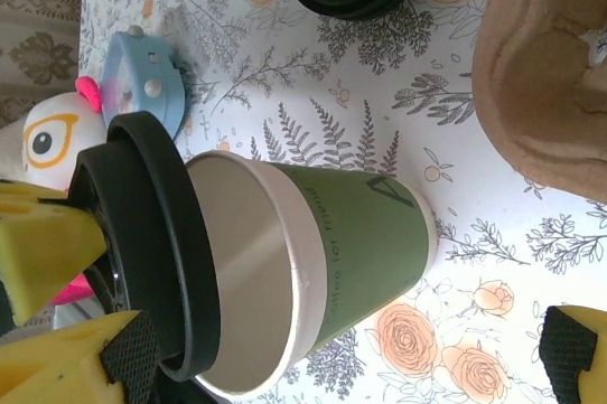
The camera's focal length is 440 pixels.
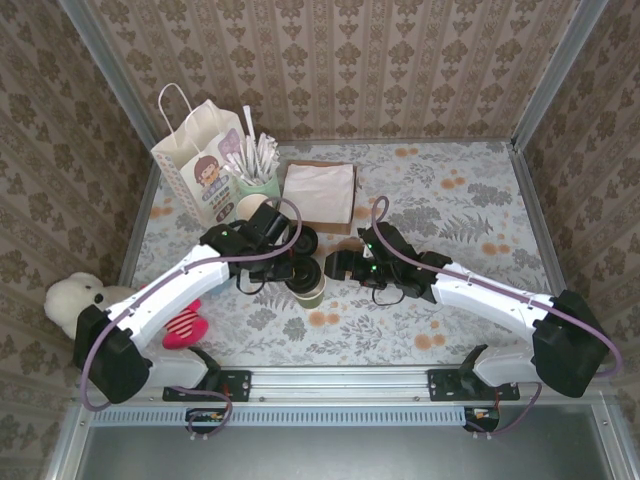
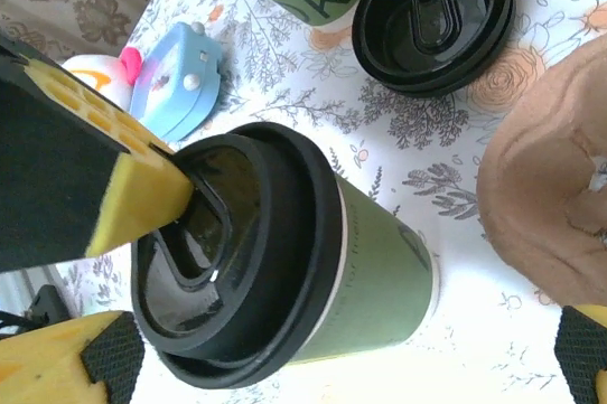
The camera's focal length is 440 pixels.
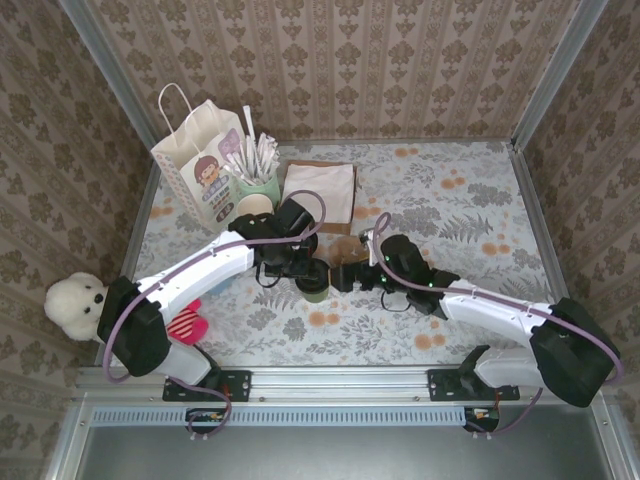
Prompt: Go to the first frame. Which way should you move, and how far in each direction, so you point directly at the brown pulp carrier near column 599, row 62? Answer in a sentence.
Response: Depth aside, aligning with the brown pulp carrier near column 599, row 62 needs a move of 0.101m to the right and 0.035m up.

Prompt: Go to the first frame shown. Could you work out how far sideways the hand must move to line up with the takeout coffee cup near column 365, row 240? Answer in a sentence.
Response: Measured left/right from the fingertips, the takeout coffee cup near column 365, row 240 sits 0.007m to the right.

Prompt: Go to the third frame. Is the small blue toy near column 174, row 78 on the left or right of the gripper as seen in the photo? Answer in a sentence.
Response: To bring the tool in line with the small blue toy near column 174, row 78, nudge it left.

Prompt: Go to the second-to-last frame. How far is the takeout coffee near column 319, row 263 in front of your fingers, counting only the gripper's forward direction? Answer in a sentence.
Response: The gripper's remaining advance to be level with the takeout coffee near column 319, row 263 is 0.030m.

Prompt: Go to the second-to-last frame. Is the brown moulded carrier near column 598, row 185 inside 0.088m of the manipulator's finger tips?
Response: no

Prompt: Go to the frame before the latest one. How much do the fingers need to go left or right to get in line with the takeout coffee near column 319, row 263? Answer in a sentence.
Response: In the left-right direction, the takeout coffee near column 319, row 263 is displaced from the claw by 0.008m to the left.

